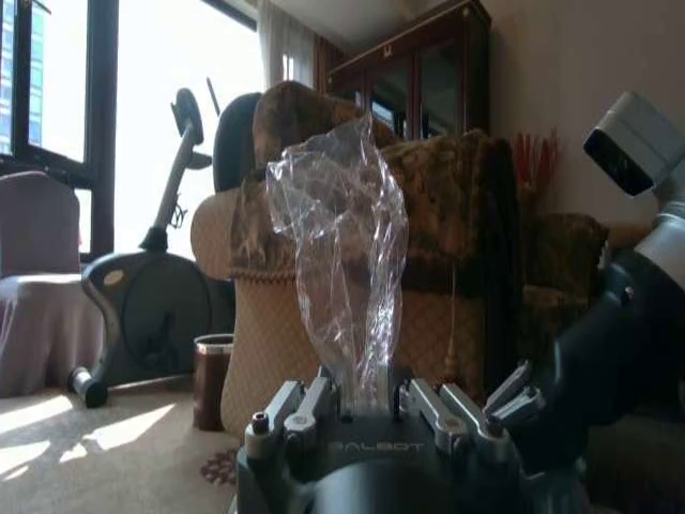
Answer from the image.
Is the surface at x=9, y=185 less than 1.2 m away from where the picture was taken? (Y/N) N
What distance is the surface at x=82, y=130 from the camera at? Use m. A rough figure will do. About 2.44 m
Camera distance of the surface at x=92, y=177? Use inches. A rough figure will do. About 98 in
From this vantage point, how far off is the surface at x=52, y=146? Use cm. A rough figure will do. About 233 cm
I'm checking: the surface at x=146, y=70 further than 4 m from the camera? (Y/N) N
